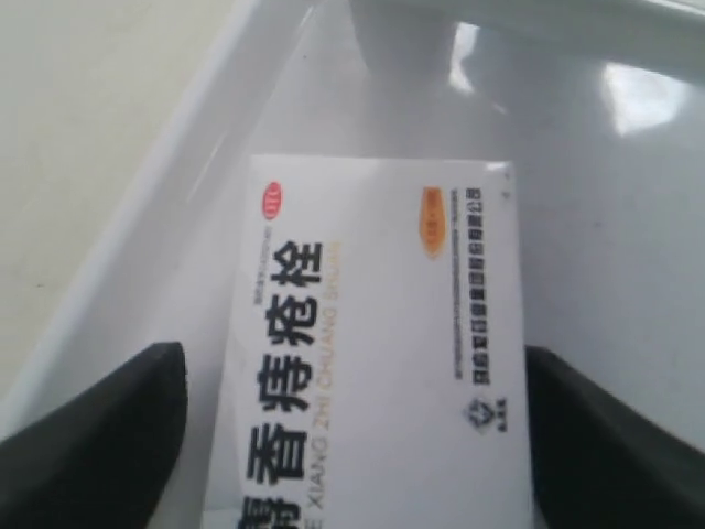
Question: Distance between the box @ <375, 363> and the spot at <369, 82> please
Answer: about 0.095 meters

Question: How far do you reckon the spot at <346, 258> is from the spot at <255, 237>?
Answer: about 0.018 meters

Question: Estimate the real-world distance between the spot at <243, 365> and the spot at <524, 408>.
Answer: about 0.049 meters

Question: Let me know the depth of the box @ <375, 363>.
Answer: about 0.096 meters

